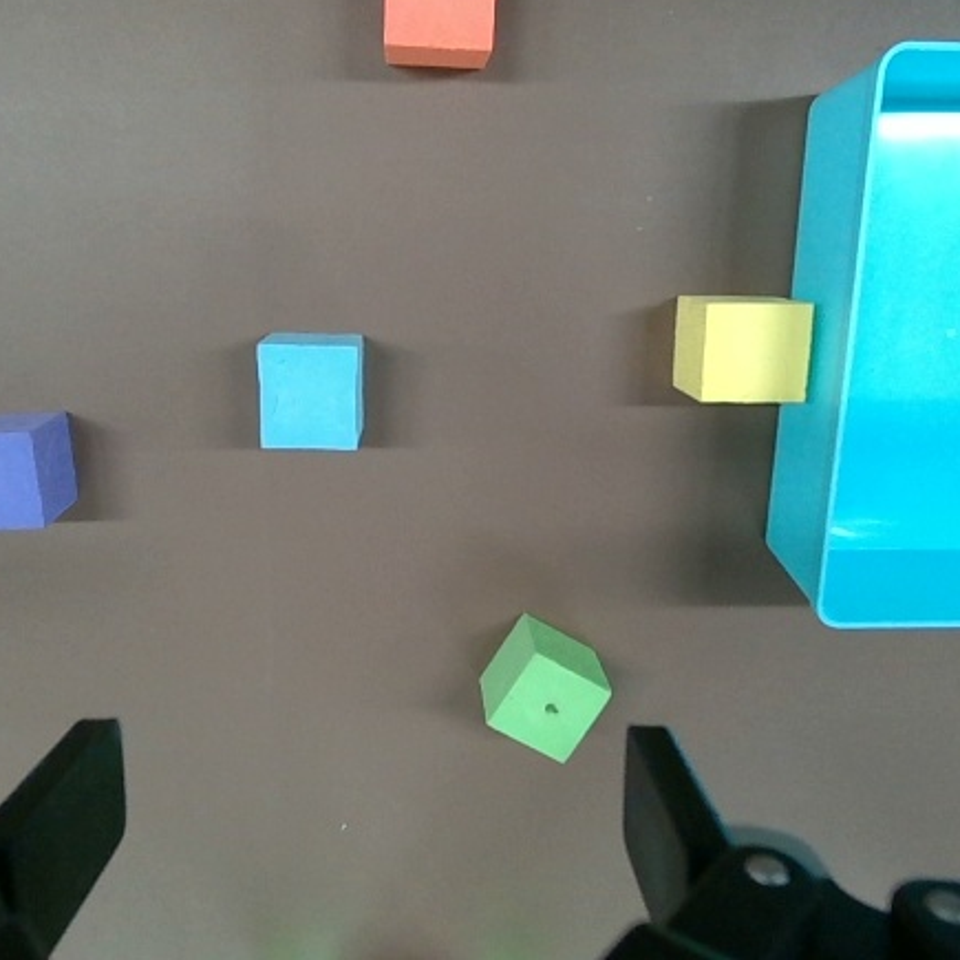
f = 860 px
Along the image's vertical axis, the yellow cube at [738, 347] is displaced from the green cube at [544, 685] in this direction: up.
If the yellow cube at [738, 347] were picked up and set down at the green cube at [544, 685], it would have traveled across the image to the left.
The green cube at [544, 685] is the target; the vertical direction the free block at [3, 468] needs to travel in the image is down.
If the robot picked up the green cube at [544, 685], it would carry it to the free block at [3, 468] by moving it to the left in the frame.
